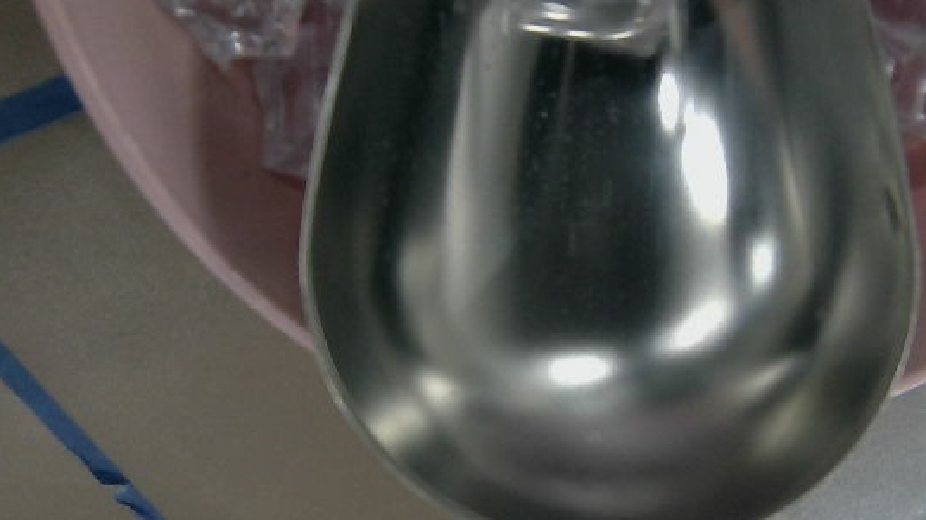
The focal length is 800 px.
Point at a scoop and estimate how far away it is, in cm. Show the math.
Position in the image: (608, 227)
Edge pixels: (318, 347), (904, 347)
Size in pixels = 904 − 318 = 586 px
Actual size ≈ 9.1 cm
Distance from the camera = focal length × actual size ÷ size in pixels = 800 × 9.1 ÷ 586 = 12.4 cm
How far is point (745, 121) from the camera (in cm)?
12.7
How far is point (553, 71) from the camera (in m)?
0.122
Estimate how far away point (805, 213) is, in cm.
12.6
